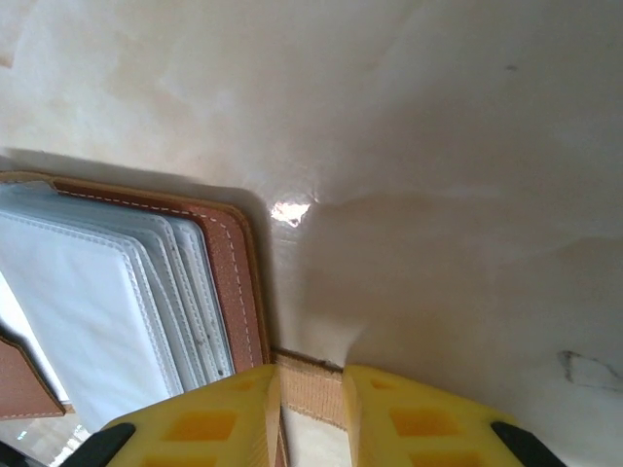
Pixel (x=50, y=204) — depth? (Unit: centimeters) ~9 centimeters
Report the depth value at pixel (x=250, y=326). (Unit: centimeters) ~9 centimeters
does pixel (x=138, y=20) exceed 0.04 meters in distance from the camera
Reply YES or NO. YES
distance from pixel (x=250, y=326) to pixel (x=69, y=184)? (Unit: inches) ~2 inches
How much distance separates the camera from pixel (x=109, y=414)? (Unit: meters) ~0.12 meters
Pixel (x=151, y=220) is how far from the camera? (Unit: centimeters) ~8 centimeters
